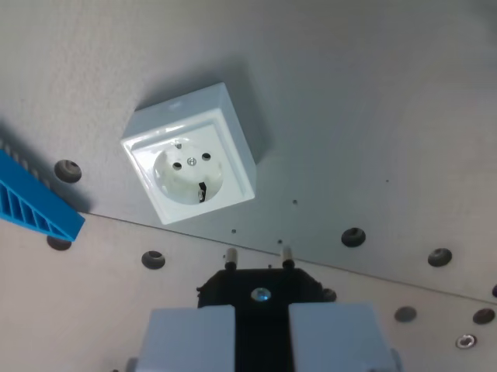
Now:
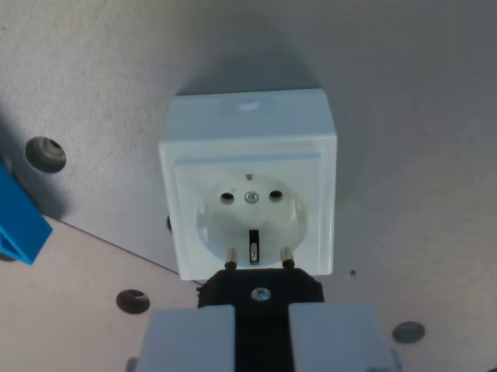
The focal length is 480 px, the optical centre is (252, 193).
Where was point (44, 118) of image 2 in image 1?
[60, 148]
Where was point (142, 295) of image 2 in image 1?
[159, 256]
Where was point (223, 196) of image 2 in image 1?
[174, 165]
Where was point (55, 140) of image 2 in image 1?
[71, 160]
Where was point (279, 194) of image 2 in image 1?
[208, 155]
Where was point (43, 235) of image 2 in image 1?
[79, 223]
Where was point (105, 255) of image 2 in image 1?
[124, 230]
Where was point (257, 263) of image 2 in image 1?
[203, 201]
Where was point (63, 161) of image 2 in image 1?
[80, 173]
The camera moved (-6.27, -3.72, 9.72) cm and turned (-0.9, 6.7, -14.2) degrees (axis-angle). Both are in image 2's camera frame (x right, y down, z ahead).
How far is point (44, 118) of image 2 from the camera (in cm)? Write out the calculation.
Same point in image 1: (60, 148)
Lens distortion: small
Corrected for the turn = (60, 148) rotated by (0.9, -6.7, 14.2) degrees = (11, 82)
Shift in y = 82 - 118 = -36 px
Pixels from centre = 82 - 193 = -111 px
Depth = (focal length * move down - pixels from centre * move ahead) / shift = (480 * (-3.72) - (-111) * 9.72) / (-36) = (-1785.6 - (-1078.92)) / (-36) = -706.68 / (-36) = 19.6 cm
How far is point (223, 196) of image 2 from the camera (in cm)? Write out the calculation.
Same point in image 1: (174, 165)
Lens distortion: small
Corrected for the turn = (174, 165) rotated by (0.9, -6.7, 14.2) degrees = (126, 131)
Shift in x = 126 - 223 = -97 px
Pixels from centre = 126 - 252 = -126 px
Depth = (focal length * move right - pixels from centre * move ahead) / shift = (480 * (-6.27) - (-126) * 9.72) / (-97) = (-3009.6 - (-1224.72)) / (-97) = -1784.88 / (-97) = 18.4 cm
